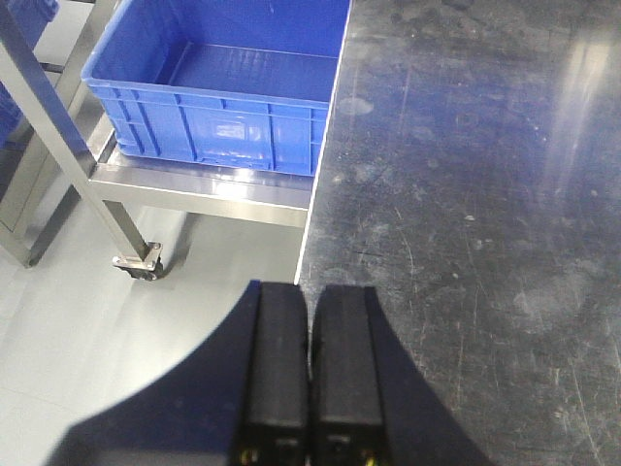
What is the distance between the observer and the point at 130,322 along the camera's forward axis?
1118 millimetres

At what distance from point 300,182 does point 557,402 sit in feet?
1.97

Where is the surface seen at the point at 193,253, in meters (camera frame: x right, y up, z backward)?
(-0.269, -0.111, -1.219)

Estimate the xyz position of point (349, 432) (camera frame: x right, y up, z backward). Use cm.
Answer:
(0.8, -3.7, -7.9)

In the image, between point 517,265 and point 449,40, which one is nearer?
point 517,265

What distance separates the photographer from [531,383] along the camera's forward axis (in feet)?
0.78

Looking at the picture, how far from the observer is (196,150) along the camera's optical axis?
800 mm

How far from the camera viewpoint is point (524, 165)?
1.016 feet

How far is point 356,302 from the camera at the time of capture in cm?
11.1

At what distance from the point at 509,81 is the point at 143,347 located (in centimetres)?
97.5

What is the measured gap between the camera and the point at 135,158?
83.1 cm

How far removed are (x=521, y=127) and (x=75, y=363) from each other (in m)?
1.06

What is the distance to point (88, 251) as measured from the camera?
123.0cm

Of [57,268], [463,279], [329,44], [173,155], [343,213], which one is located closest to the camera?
[463,279]

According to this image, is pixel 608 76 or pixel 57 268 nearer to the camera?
pixel 608 76

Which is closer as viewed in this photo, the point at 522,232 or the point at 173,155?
the point at 522,232

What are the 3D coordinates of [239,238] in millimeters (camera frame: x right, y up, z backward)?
(-156, -72, -1242)

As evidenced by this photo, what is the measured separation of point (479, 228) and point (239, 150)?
0.56 metres

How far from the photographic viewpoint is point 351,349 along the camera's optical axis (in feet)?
0.31

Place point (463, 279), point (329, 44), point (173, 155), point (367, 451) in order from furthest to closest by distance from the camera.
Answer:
point (329, 44), point (173, 155), point (463, 279), point (367, 451)

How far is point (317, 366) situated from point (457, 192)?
9.15 inches

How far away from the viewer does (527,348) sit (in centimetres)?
24.6

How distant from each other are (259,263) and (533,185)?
3.096 ft
